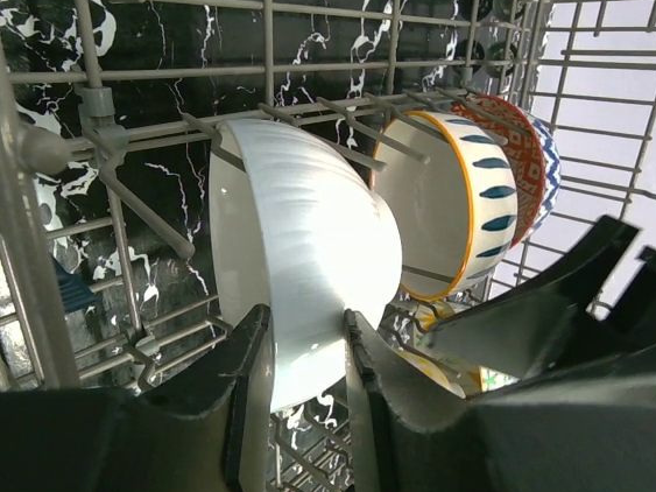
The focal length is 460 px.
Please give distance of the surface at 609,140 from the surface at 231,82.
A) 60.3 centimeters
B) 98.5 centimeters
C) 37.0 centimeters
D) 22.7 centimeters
A
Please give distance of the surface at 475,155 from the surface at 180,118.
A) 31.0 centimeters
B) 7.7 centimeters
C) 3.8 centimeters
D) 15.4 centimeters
D
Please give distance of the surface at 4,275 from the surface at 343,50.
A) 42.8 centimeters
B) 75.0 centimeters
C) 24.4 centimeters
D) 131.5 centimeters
C
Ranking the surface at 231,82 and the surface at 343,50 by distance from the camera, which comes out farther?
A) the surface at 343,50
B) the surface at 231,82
A
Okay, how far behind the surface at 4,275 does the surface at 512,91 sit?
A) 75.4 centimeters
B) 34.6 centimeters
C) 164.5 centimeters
B
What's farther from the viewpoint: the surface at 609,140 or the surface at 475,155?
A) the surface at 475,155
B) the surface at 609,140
B
